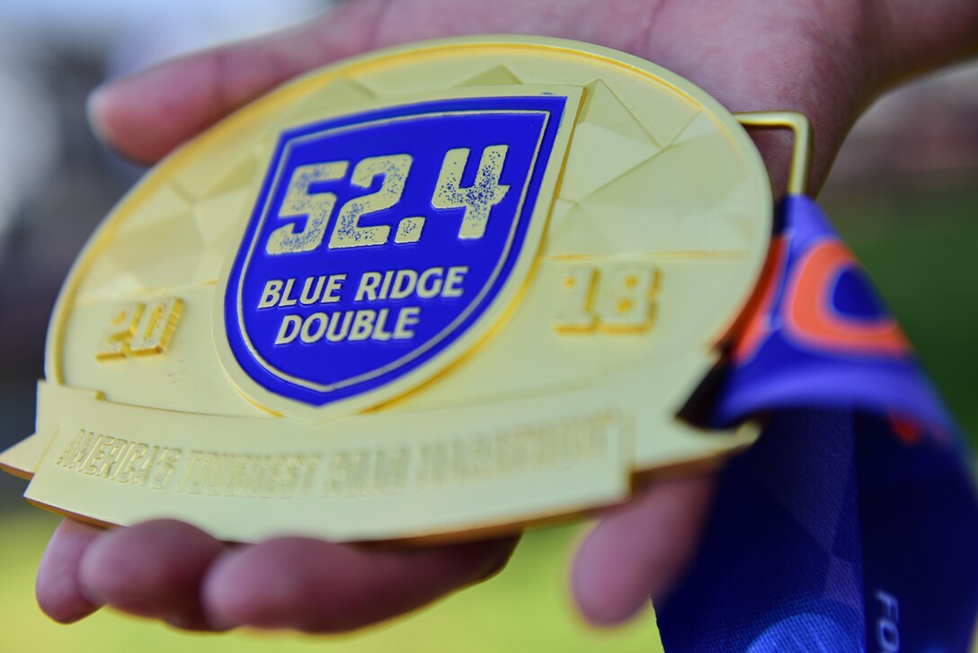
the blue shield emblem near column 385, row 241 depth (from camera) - 19.0 centimetres
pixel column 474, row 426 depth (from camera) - 16.6 centimetres
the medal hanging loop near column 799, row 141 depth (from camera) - 18.5 centimetres
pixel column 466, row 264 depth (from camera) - 18.2 centimetres
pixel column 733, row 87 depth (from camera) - 20.7 centimetres
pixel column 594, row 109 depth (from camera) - 19.6 centimetres
